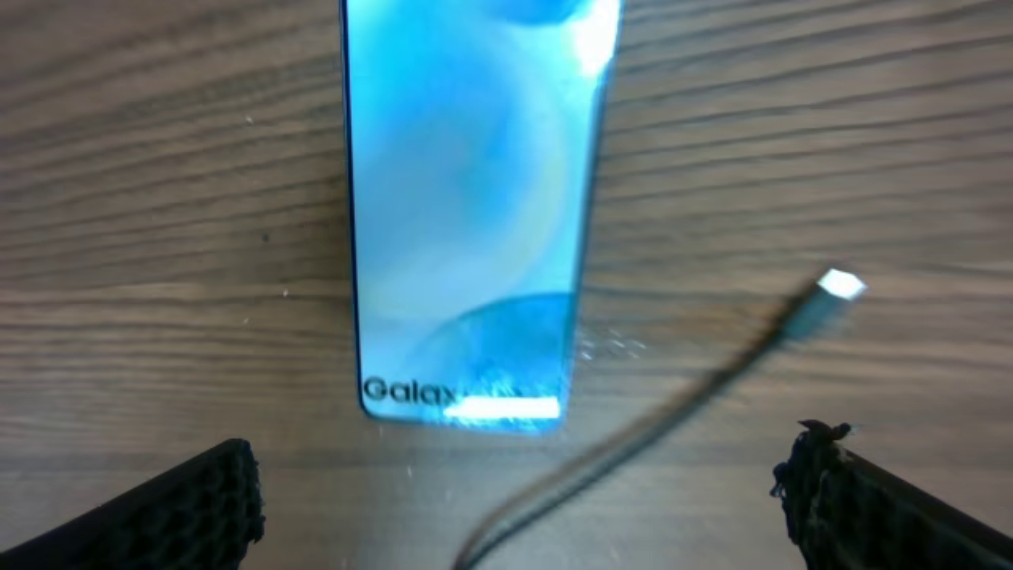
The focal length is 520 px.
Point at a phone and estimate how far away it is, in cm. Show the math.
Position in the image: (462, 214)
Edge pixels: (350, 216), (588, 216)
Span in the image = 588 - 350 = 238 px
Actual span ≈ 7.5 cm
Depth = focal length × actual span / span in the image = 520 × 7.5 / 238 = 16.4 cm
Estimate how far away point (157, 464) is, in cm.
21.1
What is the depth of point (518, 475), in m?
0.210
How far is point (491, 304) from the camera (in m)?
0.173
